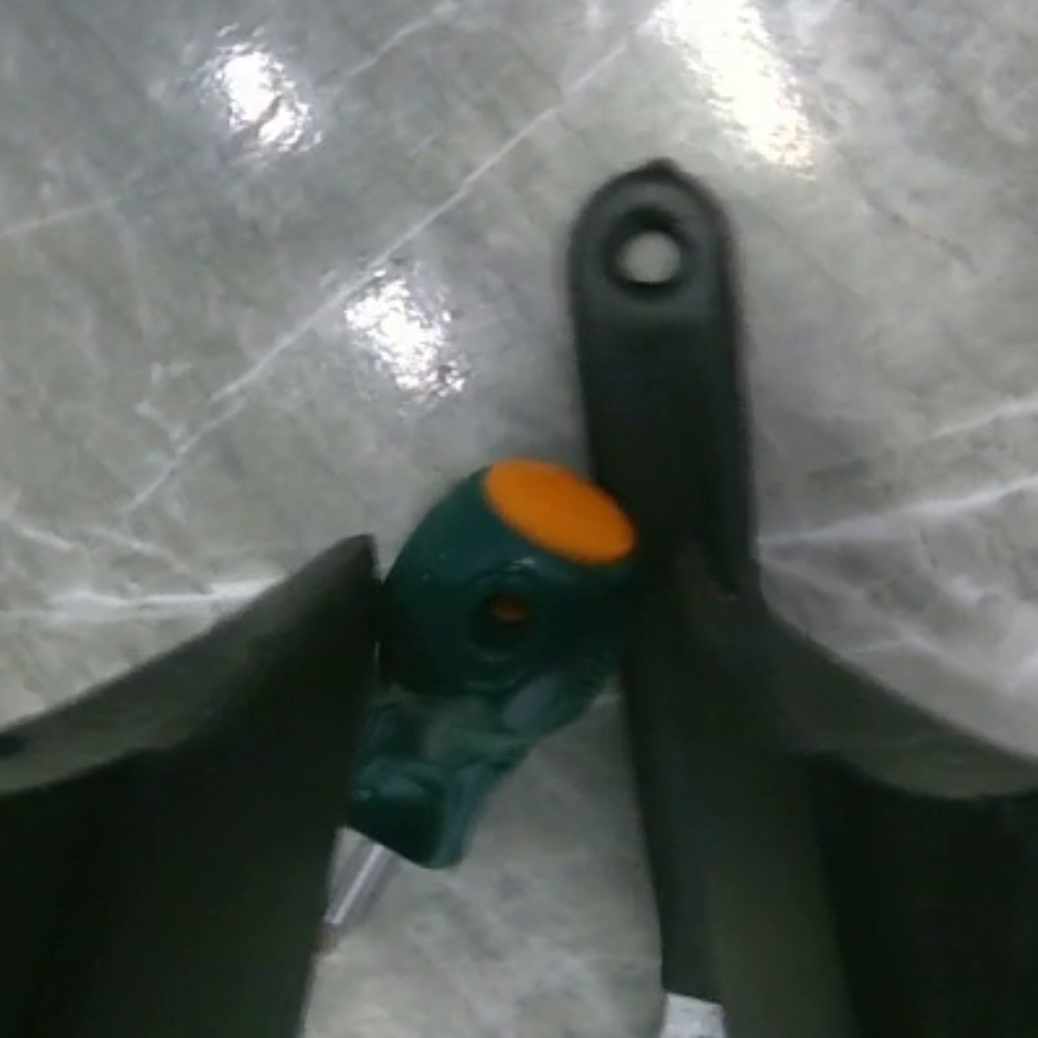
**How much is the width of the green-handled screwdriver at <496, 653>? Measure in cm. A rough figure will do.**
Best guess: 3 cm.

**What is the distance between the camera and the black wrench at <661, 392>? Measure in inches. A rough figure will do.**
Roughly 6 in.

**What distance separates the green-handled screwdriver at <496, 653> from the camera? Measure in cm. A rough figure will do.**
It's roughly 13 cm from the lens.

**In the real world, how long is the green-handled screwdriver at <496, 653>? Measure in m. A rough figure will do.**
Estimated 0.06 m.

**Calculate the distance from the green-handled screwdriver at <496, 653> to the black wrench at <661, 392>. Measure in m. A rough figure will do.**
Close to 0.04 m.

